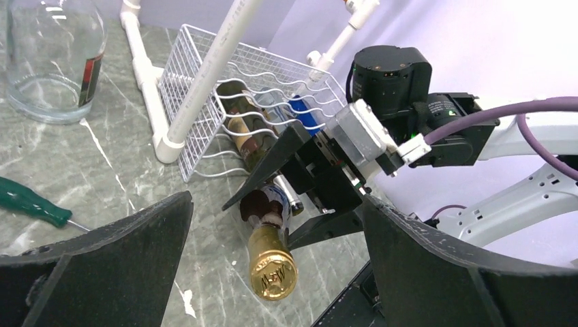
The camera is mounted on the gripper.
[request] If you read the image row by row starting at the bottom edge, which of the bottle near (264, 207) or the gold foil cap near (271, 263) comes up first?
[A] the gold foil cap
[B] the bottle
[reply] [A] the gold foil cap
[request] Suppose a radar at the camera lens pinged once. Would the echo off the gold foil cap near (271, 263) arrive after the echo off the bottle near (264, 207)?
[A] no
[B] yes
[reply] [A] no
